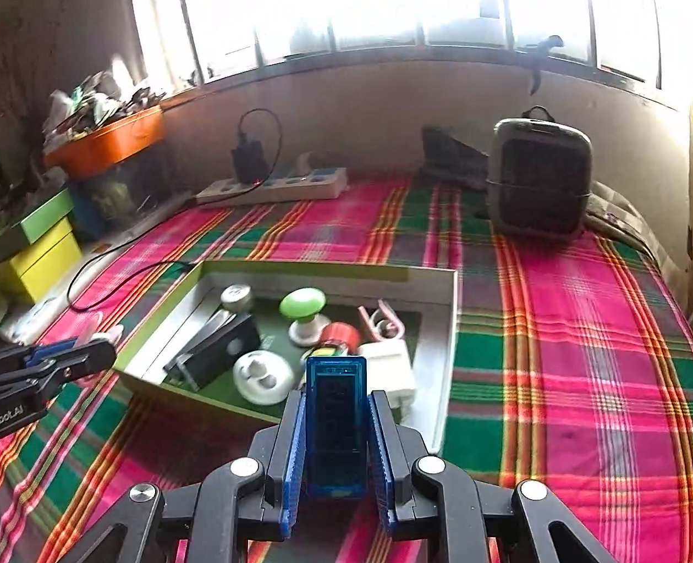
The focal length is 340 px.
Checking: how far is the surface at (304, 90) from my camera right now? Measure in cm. 50.8 cm
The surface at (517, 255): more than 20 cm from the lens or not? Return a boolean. true
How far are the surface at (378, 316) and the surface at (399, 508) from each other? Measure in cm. 19.0 cm
